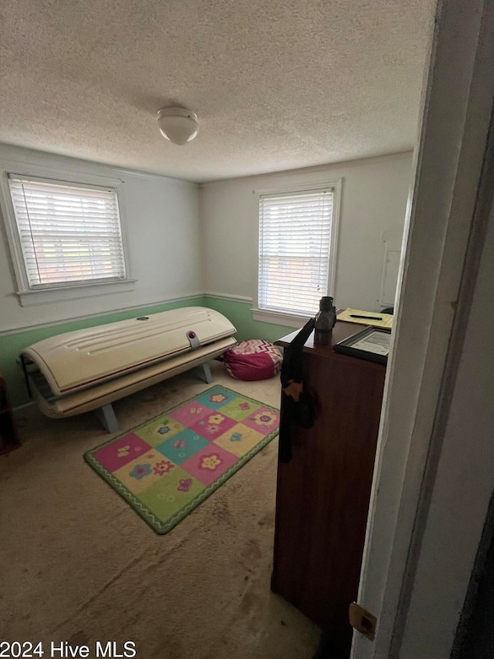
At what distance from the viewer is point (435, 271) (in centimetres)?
34

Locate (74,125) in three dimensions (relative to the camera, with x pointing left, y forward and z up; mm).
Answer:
(1144, 1903, 1359)

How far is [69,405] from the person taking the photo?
7.11 ft

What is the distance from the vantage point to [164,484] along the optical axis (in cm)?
192

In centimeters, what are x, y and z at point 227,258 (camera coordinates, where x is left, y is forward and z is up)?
(26, 390, 96)

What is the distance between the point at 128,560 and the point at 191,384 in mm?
1821

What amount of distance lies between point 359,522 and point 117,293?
10.4ft

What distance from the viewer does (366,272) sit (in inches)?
113

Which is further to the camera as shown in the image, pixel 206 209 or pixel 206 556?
pixel 206 209

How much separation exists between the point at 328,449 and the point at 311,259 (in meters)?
2.55

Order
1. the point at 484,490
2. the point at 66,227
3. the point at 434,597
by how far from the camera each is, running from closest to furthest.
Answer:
1. the point at 484,490
2. the point at 434,597
3. the point at 66,227

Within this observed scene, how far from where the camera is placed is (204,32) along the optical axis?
1057 millimetres

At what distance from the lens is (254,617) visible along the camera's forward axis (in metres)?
1.27

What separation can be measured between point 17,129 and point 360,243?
2911 mm

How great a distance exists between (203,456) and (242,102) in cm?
230

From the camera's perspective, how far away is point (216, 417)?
262cm

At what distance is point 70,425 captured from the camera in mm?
2548

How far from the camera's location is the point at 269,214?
3386 mm

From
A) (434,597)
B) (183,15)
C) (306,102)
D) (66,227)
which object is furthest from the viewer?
(66,227)

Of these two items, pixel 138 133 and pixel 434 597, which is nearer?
pixel 434 597

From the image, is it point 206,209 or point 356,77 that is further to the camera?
point 206,209

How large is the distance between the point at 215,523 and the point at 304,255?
2.65 meters

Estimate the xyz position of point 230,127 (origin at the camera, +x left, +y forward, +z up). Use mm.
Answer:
(113, 1913, 1368)
